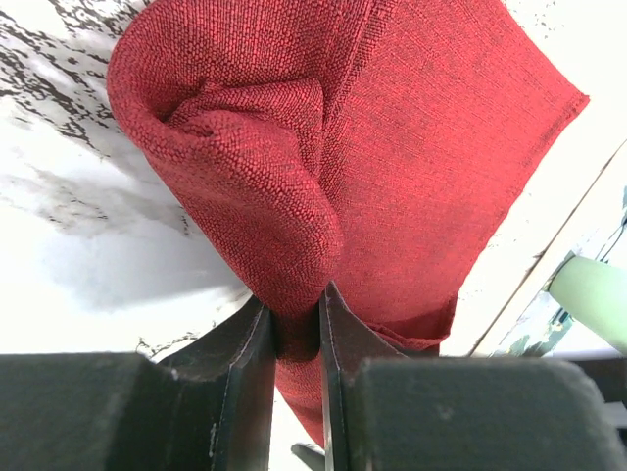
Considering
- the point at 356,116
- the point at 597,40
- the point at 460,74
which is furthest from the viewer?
the point at 597,40

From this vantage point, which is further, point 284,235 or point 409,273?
point 409,273

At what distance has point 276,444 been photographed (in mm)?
250

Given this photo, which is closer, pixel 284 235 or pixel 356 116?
pixel 284 235

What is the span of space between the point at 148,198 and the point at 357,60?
80 mm

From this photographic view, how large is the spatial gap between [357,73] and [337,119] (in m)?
0.016

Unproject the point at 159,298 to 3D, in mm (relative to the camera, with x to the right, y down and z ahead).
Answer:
(-55, 21, 134)

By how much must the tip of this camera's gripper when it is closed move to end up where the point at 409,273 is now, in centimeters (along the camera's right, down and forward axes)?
(6.1, 0.1, 7.6)

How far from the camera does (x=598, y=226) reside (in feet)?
1.377

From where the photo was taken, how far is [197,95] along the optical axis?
104mm

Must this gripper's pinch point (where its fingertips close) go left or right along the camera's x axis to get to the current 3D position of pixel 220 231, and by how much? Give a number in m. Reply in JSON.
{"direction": "left", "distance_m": 0.022}

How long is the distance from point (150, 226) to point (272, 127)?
48 millimetres

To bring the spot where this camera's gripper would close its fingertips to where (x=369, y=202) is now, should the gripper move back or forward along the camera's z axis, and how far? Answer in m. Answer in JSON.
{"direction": "forward", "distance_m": 0.021}

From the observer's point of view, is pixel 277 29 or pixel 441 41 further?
pixel 441 41

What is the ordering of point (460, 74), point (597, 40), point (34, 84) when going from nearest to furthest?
point (34, 84), point (460, 74), point (597, 40)

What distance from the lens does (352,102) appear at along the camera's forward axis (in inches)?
5.34

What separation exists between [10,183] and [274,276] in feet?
0.232

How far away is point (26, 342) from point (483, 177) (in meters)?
0.219

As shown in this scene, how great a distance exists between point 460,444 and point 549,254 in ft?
1.327

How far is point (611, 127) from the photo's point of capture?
30.1cm

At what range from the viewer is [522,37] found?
0.556 feet

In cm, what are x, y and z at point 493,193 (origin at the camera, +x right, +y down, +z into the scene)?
(10.8, -2.8, 23.4)

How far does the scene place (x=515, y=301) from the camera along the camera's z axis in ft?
1.265

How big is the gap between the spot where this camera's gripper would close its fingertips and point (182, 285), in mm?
43

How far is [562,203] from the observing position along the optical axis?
328mm

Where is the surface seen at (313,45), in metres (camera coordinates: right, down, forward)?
(-0.001, -0.059, 0.116)

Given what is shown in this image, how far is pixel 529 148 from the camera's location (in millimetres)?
229
